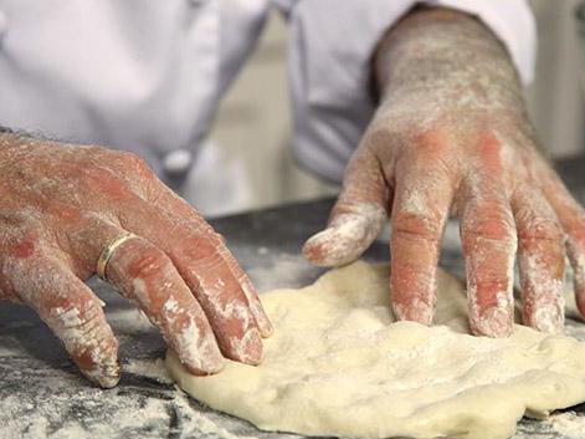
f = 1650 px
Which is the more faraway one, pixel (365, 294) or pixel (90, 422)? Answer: pixel (365, 294)
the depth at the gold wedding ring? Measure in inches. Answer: 30.7 in
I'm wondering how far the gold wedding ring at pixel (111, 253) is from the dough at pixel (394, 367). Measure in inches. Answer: 5.7 in
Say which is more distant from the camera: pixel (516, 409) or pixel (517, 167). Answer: pixel (517, 167)
